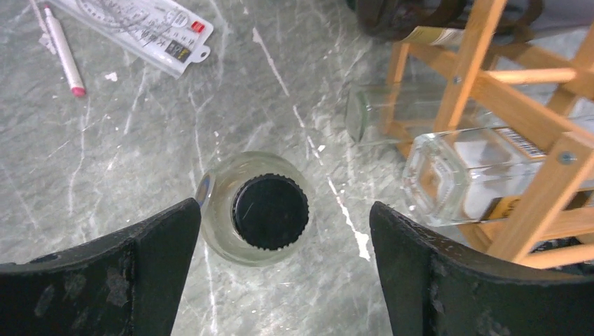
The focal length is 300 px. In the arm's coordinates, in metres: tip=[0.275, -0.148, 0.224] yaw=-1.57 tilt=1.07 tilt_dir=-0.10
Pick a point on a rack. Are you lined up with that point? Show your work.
Rack: at (539, 222)
Going straight down, the gripper lands at: (283, 205)
Gap right in the image ≈ 0.165 m
Gap up in the image ≈ -0.006 m
Image right, in the arm's axes = (cos(yaw), sin(yaw)) = (cos(-1.57), sin(-1.57)) = (0.001, -1.000)
Image up, in the arm's axes = (-sin(yaw), cos(yaw)) = (1.000, 0.001)
Move = gap right × image right + gap up × image up = 0.165 × (0.001, -1.000) + (-0.006) × (1.000, 0.001) = (-0.006, -0.165) m
New position = tip + move = (0.275, -0.148) + (-0.006, -0.165) = (0.269, -0.313) m
Length of the move = √((-0.006)² + (-0.165)²) = 0.165 m
Lined up (within 0.02 m)? 0.165 ≥ 0.02, so no
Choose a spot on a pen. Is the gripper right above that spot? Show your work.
Pen: at (71, 71)
Going straight down, the gripper lands at: (283, 205)
Gap right in the image ≈ -0.212 m
Gap up in the image ≈ 0.150 m
Image right, in the arm's axes = (cos(yaw), sin(yaw)) = (cos(-1.57), sin(-1.57)) = (0.001, -1.000)
Image up, in the arm's axes = (-sin(yaw), cos(yaw)) = (1.000, 0.001)
Move = gap right × image right + gap up × image up = -0.212 × (0.001, -1.000) + 0.150 × (1.000, 0.001) = (0.150, 0.212) m
New position = tip + move = (0.275, -0.148) + (0.150, 0.212) = (0.425, 0.064) m
Length of the move = √(0.150² + 0.212²) = 0.260 m
Lined up (within 0.02 m)? 0.260 ≥ 0.02, so no
